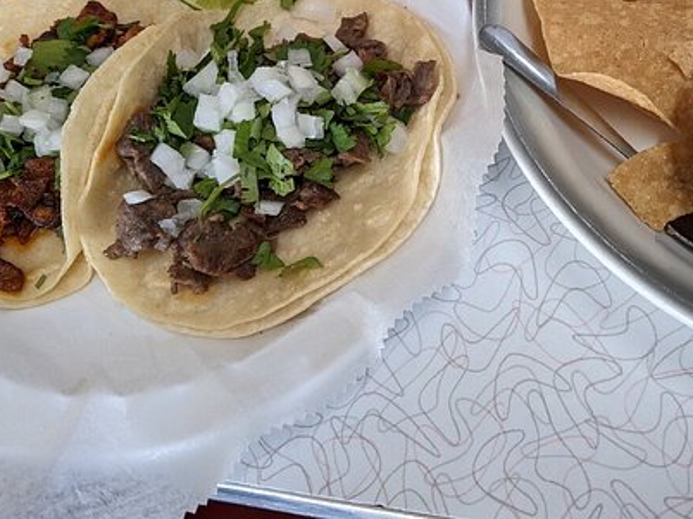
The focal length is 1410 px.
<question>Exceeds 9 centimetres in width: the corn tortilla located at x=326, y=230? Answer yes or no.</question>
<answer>Yes.</answer>
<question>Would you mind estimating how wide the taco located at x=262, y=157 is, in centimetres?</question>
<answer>15 centimetres.</answer>
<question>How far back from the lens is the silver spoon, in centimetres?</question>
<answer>45 centimetres.</answer>
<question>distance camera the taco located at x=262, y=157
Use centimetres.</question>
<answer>50 centimetres.</answer>
